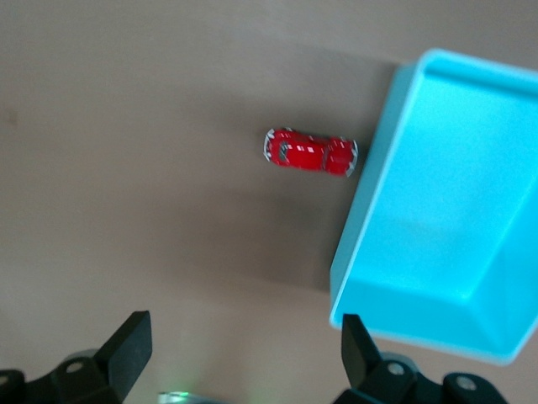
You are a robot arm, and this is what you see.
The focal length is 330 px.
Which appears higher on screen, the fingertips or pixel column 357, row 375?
the fingertips

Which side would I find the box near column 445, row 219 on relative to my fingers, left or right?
right

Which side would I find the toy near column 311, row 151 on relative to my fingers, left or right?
right

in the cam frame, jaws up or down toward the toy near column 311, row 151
up

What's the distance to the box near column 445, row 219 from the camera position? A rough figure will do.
~451 mm

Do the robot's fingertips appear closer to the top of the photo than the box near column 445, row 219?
no

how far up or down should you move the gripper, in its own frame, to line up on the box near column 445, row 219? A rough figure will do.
up: 4 mm

